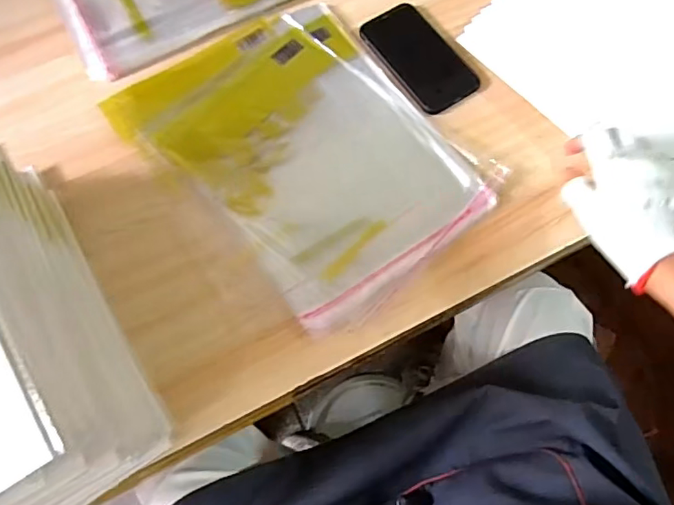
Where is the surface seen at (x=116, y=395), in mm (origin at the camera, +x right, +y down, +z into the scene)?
(-164, 108, 439)

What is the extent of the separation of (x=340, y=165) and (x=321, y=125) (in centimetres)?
5.6

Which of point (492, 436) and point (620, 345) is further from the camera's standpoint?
point (620, 345)

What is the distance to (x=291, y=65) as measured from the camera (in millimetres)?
625

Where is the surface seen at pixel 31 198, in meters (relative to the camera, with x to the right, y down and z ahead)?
(-0.273, -0.050, 0.531)

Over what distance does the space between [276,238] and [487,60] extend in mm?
311

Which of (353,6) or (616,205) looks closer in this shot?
(616,205)

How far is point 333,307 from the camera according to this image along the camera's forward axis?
517 mm

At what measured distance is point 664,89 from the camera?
0.538 metres

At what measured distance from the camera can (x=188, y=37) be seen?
65.1 cm

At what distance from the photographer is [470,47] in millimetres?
602

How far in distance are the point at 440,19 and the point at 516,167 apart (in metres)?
0.213

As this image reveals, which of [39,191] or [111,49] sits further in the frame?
[111,49]

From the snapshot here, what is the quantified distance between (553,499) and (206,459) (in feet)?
1.204

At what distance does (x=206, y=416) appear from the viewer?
1.647 ft

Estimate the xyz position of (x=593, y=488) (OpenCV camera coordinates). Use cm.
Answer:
(23.7, 21.8, 47.7)

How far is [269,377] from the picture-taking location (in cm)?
51.1

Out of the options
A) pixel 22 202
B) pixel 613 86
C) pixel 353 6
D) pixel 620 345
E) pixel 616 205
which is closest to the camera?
pixel 616 205

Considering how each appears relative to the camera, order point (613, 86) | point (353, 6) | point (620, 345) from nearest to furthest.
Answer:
1. point (613, 86)
2. point (353, 6)
3. point (620, 345)

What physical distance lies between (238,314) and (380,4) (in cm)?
40.0

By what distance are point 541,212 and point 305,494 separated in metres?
0.365

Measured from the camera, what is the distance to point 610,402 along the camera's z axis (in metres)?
0.525

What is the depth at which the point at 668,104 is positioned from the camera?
0.528m
